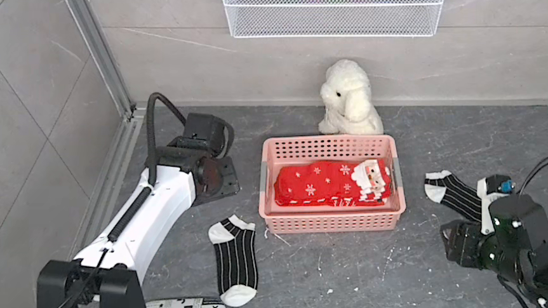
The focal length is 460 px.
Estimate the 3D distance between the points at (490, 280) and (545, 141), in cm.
42.5
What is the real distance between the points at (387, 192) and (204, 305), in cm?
42.9
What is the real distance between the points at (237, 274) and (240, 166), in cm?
27.9
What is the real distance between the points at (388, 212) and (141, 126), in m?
0.689
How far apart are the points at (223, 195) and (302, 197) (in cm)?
23.4
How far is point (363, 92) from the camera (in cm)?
98.1
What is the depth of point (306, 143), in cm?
106.2
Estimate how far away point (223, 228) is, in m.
0.994
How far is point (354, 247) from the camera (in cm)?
97.3
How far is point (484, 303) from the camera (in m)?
0.897
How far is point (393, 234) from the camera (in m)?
0.992
